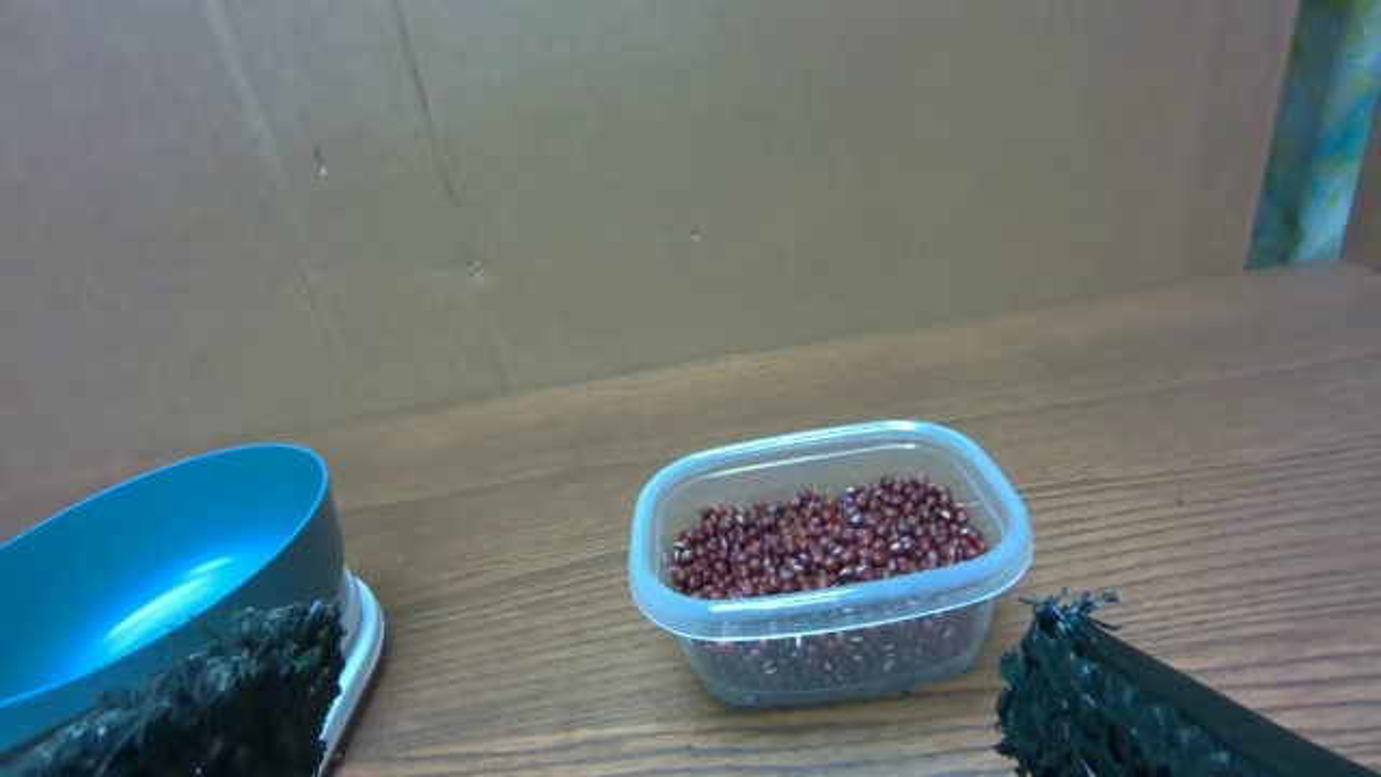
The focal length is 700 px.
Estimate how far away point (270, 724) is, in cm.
8.0
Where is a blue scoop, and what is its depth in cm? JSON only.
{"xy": [203, 540], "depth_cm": 38.3}
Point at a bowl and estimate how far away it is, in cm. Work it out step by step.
Position in the image: (874, 637)
Endpoints: (634, 593), (1033, 536)
Size in the image = sqrt((1033 - 634)^2 + (593 - 536)^2) = 403 px
Actual size ≈ 15.2 cm
Distance from the camera = focal length * actual size / size in the image = 700 * 15.2 / 403 = 26.4 cm
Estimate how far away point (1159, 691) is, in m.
0.070
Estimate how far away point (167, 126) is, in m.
0.556
